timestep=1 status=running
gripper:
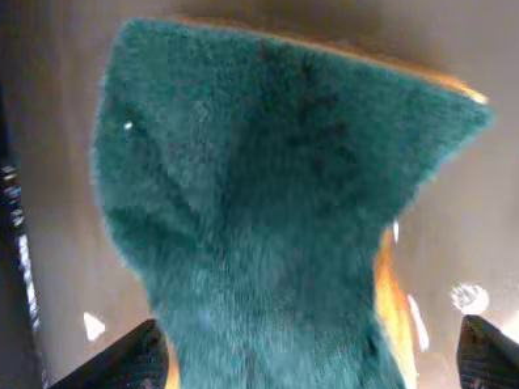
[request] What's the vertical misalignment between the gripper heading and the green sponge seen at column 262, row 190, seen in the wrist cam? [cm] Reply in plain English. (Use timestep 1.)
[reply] 3.6 centimetres up in the tool frame.
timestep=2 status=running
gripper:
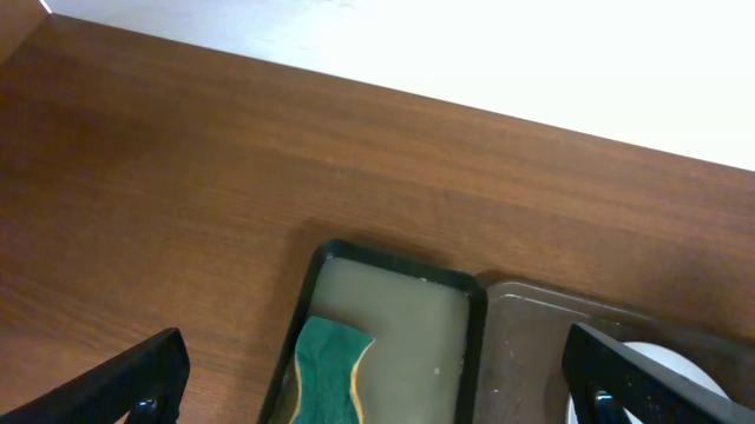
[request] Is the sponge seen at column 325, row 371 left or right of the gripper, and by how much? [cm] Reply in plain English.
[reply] Close to 5.0 centimetres to the left.
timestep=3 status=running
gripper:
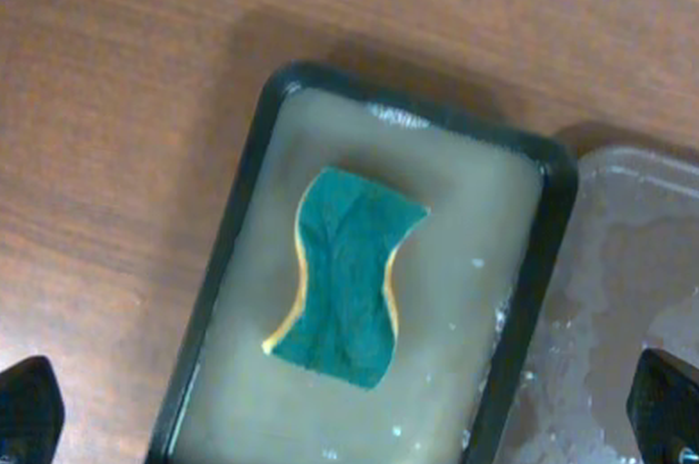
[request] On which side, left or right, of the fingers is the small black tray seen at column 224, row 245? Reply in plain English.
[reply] Left, I think.
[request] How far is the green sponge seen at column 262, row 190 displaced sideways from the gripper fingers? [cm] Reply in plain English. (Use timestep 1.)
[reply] Just about 0.9 centimetres to the left.
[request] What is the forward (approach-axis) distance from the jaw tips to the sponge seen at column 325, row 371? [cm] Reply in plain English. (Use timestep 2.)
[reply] Close to 18.7 centimetres.
